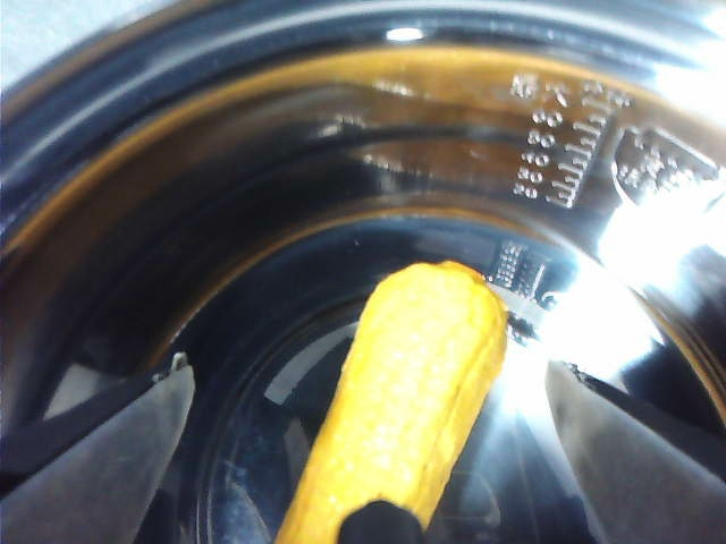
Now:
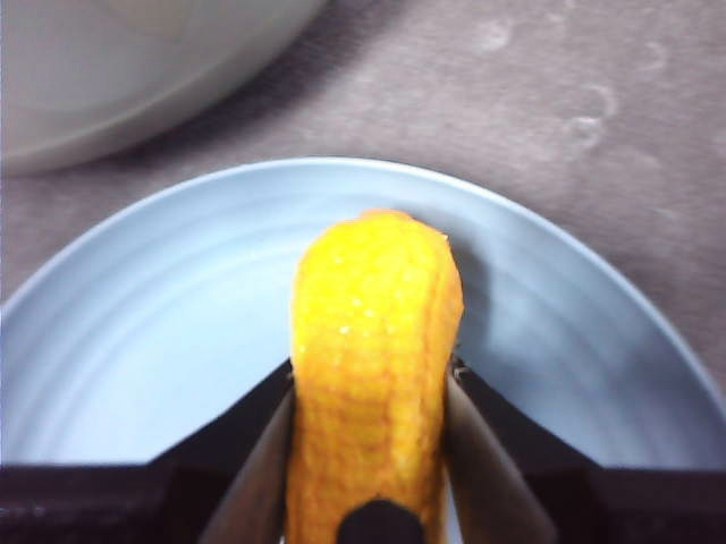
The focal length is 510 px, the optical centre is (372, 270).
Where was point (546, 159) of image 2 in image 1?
out of view
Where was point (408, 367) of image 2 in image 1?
moved
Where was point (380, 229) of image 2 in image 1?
moved
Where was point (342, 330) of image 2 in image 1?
moved
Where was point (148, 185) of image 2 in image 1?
out of view
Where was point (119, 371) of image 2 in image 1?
out of view
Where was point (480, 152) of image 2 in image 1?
out of view
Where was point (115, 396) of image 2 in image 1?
out of view
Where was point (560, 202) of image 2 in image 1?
out of view
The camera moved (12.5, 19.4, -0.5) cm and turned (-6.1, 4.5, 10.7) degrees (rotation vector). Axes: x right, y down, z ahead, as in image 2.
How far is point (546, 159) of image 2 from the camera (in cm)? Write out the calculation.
Match in image 1: out of view, so can't triangulate
Depth by eye: about 15.6 cm
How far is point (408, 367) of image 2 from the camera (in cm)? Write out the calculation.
Match in image 1: it moved, so can't triangulate
Depth by eye: about 10.2 cm
